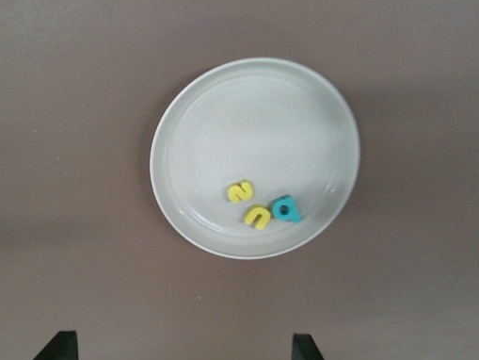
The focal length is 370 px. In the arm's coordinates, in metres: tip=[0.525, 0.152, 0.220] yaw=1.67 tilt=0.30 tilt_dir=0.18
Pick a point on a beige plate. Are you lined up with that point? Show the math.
Beige plate: pixel (219, 105)
Going straight down, the gripper lands at: (193, 179)
Error right in the image ≈ 0.026 m
Error up in the image ≈ 0.073 m
Image right, in the arm's axes = (cos(yaw), sin(yaw)) = (cos(1.67), sin(1.67)) = (-0.099, 0.995)
Image up, in the arm's axes = (-sin(yaw), cos(yaw)) = (-0.995, -0.099)
Move = error right * image right + error up * image up = 0.026 * (-0.099, 0.995) + 0.073 * (-0.995, -0.099) = (-0.075, 0.019) m
Goal = tip + move = (0.525, 0.152) + (-0.075, 0.019) = (0.450, 0.171) m
Distance to move = sqrt((-0.075)^2 + 0.019^2) = 0.077 m
Lined up (within 0.02 m)? 0.077 >= 0.02, so no
